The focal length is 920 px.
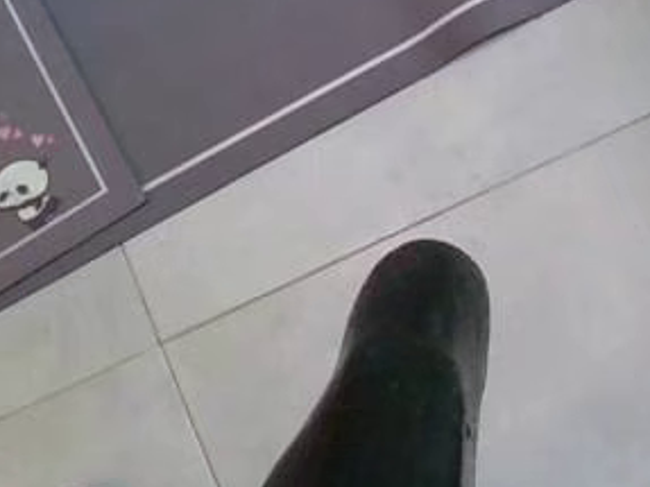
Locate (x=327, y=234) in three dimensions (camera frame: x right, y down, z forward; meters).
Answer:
(0.003, -0.007, 0.668)

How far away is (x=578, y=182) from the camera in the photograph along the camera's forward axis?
2.065 feet

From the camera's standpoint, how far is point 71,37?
0.724 metres

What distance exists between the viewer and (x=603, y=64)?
632mm

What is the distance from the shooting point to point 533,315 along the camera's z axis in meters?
0.629

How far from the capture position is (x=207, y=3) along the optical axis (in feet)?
2.298

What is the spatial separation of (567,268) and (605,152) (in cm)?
8.6

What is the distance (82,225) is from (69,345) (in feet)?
0.292

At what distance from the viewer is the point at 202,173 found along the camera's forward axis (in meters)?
0.691

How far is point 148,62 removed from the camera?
70.7cm

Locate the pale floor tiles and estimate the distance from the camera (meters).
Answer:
[635, 148], 0.622 meters

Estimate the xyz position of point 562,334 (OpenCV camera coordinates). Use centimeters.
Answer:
(16.6, 6.3, 62.3)

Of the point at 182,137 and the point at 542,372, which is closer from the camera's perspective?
the point at 542,372

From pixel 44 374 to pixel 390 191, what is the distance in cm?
29.0

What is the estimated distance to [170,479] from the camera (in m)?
0.679

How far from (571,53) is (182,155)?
293 millimetres
